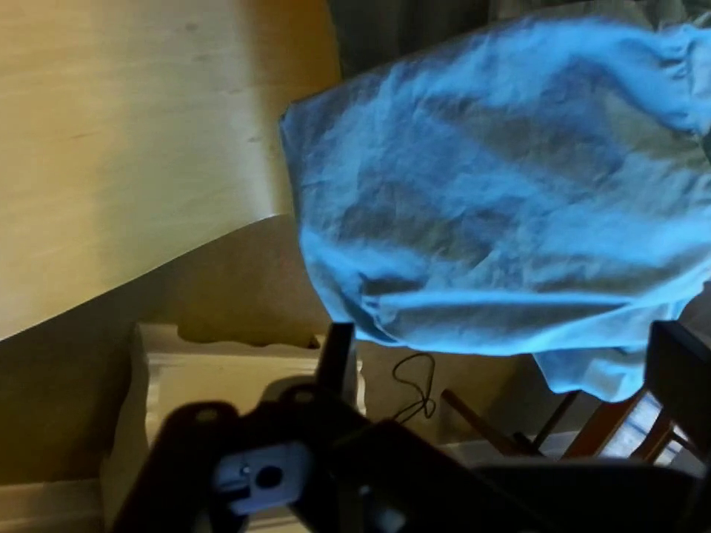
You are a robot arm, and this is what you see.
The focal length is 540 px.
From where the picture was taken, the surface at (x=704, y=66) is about 0.243 metres away.
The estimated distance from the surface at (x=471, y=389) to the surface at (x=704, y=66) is 1.510 metres.
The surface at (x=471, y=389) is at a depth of 1.662 metres.
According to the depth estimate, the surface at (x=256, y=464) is 0.113 metres from the camera.
